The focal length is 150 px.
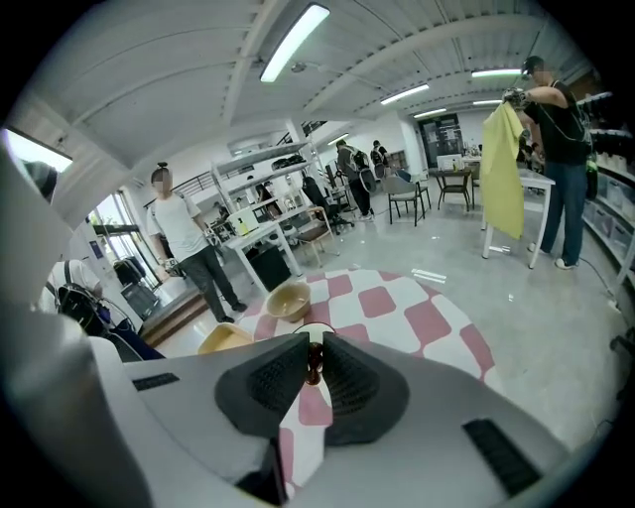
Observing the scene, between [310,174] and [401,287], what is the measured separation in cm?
311.6

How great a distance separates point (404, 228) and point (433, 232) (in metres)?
0.433

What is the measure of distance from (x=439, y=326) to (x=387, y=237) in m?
1.983

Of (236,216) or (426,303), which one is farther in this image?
(236,216)

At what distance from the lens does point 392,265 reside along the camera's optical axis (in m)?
1.508

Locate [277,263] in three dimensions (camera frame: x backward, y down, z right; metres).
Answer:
(-1.819, 0.092, -0.522)

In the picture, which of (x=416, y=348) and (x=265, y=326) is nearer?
(x=416, y=348)

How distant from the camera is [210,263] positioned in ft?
4.741

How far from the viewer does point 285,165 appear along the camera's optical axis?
93.58 inches

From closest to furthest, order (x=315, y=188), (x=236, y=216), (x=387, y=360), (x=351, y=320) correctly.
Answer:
(x=387, y=360) < (x=351, y=320) < (x=236, y=216) < (x=315, y=188)

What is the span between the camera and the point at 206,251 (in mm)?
1385

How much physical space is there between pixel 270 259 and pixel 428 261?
1.758m

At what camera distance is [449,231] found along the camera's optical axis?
5.104 ft

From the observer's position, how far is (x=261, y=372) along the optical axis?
0.057 metres

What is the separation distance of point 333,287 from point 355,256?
156.3 centimetres

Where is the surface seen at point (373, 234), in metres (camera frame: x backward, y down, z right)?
(-2.209, -0.329, 0.831)

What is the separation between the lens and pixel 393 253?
1.664 metres

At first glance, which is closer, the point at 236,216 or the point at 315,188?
the point at 236,216

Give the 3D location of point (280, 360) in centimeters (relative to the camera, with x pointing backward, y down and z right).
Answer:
(-7.0, 5.6, -2.1)

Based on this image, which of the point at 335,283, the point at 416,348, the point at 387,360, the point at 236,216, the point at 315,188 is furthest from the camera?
the point at 315,188

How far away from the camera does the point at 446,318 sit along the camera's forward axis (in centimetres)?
21.2

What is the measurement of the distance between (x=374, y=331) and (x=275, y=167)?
2855 mm

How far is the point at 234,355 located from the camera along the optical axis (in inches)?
2.44
